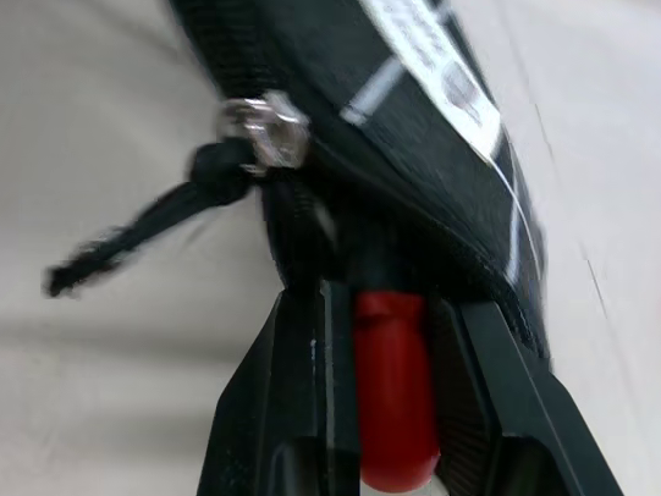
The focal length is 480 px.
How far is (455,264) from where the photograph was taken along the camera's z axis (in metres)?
0.080

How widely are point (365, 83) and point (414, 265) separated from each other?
0.033m

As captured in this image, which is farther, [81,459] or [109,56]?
[109,56]

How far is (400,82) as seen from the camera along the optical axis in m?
0.088

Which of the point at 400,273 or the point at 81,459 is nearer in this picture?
the point at 400,273

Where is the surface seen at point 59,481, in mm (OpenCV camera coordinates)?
(-73, 63, 129)

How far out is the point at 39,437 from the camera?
131 mm

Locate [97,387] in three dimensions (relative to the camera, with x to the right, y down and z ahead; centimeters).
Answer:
(-6.9, 4.1, 14.1)

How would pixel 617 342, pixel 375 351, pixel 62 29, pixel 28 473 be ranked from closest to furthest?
pixel 375 351, pixel 28 473, pixel 62 29, pixel 617 342

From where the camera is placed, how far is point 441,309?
78 mm

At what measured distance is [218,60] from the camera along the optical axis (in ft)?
0.258

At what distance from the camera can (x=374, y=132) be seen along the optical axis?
7.9 centimetres

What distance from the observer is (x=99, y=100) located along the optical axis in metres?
0.172

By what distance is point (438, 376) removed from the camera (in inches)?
2.98

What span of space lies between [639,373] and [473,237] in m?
0.227

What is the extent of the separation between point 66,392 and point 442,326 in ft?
0.378

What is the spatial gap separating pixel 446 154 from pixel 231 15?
4.4 cm

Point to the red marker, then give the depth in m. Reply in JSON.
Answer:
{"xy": [395, 403], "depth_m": 0.074}
